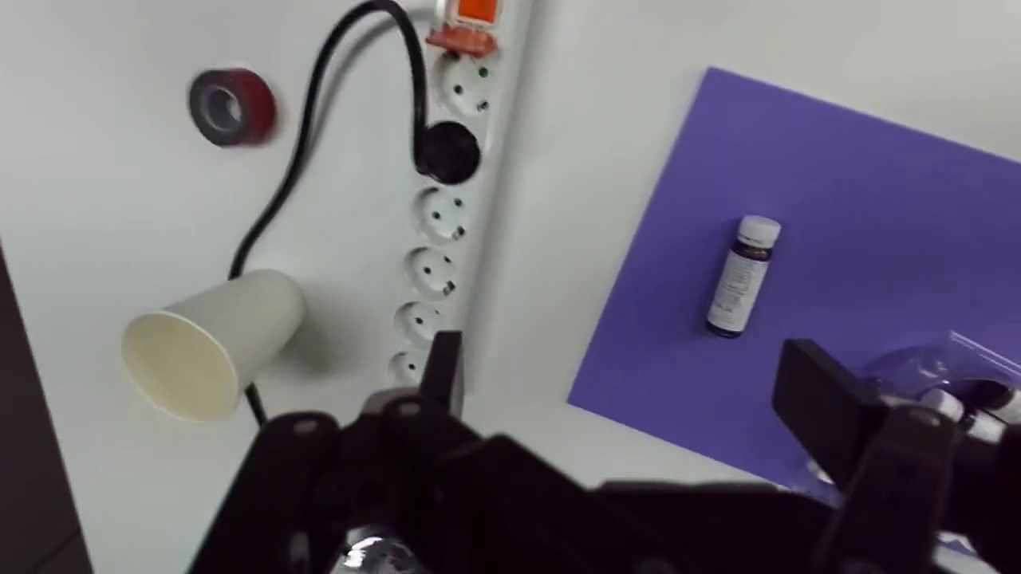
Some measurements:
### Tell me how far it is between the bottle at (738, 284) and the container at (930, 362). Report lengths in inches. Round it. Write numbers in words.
Six inches

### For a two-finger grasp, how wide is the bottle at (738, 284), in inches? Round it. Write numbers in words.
One inch

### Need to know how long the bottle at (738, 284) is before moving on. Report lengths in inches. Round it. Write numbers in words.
Three inches

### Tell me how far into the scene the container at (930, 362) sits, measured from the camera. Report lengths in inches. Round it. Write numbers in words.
Fifteen inches

